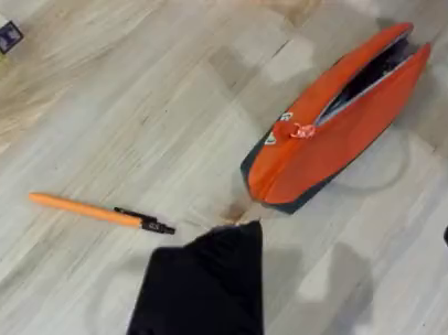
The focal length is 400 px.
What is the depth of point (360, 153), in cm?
40.8
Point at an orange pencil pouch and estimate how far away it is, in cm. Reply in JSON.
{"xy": [339, 116], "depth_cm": 34.6}
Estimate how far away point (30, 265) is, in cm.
38.7
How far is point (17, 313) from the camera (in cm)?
37.7
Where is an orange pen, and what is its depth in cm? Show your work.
Location: (103, 213)
Edges: (29, 196), (175, 228)
Size in pixels = √((175 − 29)² + (228 − 196)²) = 149 px
True size ≈ 14.4 cm
Depth = focal length × true size ÷ size in pixels = 400 × 14.4 ÷ 149 = 38.7 cm
